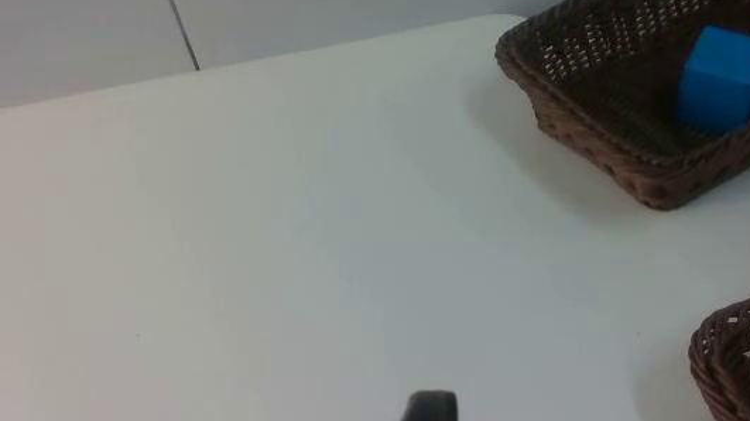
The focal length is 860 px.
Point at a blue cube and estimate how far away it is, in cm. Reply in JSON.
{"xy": [725, 76], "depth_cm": 58.4}
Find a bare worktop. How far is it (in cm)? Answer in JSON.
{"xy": [284, 252], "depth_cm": 59.9}
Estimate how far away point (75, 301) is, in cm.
58.3
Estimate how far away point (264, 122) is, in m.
0.700
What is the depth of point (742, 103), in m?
0.591
